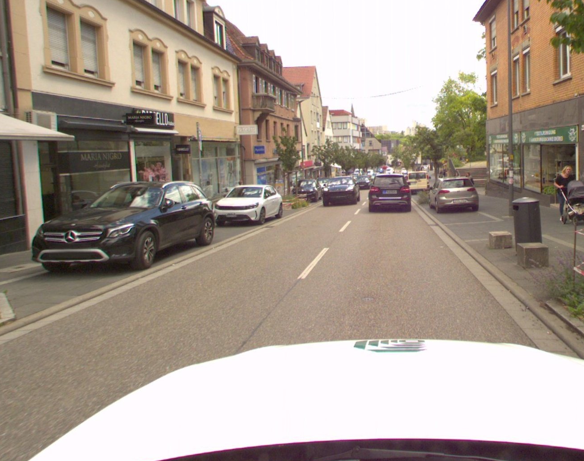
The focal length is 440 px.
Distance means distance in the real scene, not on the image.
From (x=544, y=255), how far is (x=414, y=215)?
1119 centimetres

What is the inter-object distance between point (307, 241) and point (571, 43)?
8.58 m

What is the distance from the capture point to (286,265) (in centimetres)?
828

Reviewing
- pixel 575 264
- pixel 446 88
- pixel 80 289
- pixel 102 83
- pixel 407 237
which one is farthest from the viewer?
pixel 446 88

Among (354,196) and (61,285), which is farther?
(354,196)

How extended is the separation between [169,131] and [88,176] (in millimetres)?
3621

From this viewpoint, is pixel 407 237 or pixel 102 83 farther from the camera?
pixel 102 83

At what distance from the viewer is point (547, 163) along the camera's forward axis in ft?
58.7

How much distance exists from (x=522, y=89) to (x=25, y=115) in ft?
59.7

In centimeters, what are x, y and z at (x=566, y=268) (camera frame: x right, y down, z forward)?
(337, 49, 487)

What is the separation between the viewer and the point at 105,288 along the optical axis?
7809 mm

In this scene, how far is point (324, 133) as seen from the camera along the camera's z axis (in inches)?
2787

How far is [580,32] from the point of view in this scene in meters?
3.10

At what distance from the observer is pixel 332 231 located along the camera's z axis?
43.1ft

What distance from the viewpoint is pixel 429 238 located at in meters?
10.8

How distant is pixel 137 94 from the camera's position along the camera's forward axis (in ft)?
56.6

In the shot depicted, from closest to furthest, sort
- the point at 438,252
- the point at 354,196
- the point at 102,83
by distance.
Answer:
the point at 438,252
the point at 102,83
the point at 354,196

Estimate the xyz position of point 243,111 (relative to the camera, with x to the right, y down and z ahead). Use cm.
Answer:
(-310, -805, 3025)

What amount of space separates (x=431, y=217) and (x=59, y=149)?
40.7ft

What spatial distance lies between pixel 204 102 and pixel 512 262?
19236mm

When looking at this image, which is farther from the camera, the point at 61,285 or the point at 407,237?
the point at 407,237

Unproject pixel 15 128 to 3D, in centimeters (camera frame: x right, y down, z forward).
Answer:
(-562, -219, 1035)

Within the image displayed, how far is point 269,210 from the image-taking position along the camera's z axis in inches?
683
